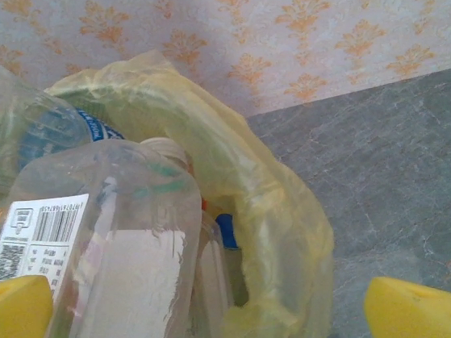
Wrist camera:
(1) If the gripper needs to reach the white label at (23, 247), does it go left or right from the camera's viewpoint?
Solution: left
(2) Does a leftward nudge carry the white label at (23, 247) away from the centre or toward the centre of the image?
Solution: away from the centre
